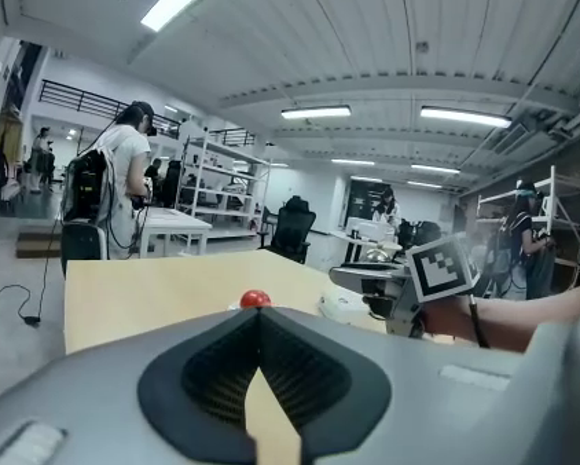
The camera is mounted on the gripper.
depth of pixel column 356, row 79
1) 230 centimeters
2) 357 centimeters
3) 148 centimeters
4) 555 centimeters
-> 1) 230 centimeters
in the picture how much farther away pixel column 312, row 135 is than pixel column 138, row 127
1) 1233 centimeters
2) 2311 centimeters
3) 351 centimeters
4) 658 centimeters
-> 3) 351 centimeters
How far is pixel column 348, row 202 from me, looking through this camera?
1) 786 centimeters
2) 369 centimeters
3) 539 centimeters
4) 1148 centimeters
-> 3) 539 centimeters
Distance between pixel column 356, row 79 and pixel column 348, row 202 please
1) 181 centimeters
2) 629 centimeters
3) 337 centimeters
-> 3) 337 centimeters
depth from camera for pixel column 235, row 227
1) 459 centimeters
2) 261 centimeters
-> 1) 459 centimeters
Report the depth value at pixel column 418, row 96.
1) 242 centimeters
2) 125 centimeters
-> 1) 242 centimeters
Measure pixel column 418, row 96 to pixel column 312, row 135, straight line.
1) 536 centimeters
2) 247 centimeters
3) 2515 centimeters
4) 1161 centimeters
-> 2) 247 centimeters
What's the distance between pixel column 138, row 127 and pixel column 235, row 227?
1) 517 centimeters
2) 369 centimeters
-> 2) 369 centimeters
